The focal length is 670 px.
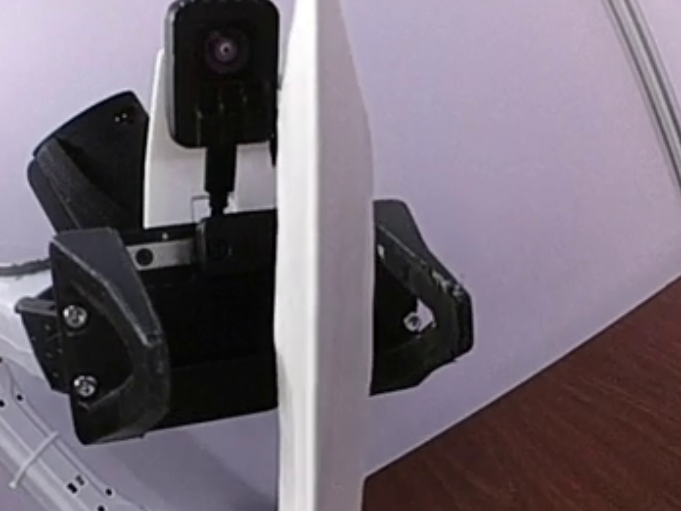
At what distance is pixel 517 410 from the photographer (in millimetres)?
687

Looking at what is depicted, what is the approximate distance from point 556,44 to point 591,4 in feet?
0.261

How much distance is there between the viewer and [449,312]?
170 mm

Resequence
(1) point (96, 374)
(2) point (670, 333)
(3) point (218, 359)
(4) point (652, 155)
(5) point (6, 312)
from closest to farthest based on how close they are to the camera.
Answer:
(1) point (96, 374)
(3) point (218, 359)
(5) point (6, 312)
(2) point (670, 333)
(4) point (652, 155)

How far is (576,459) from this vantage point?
56.6cm

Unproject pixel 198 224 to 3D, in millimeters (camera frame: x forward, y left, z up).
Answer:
(218, 47, 11)

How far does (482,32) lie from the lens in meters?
0.723

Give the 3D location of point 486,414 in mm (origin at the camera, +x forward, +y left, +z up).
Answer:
(709, -163, -173)

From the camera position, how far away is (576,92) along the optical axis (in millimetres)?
762

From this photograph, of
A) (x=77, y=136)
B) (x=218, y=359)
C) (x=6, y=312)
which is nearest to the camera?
(x=218, y=359)

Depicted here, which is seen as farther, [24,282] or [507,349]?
[507,349]

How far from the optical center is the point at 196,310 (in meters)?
0.220

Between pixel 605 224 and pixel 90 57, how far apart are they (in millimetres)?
629

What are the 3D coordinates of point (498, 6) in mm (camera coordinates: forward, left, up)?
(724, -184, 290)

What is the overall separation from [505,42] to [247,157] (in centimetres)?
59.2

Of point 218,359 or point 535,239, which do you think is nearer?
point 218,359

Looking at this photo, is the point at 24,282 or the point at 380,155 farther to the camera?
the point at 380,155

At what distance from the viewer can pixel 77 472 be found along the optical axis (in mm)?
491

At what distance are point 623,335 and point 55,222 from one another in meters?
0.625

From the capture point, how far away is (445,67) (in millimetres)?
718

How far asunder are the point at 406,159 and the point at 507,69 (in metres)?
0.167

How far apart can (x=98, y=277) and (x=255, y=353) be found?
0.073m

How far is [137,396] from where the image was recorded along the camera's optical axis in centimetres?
14.7
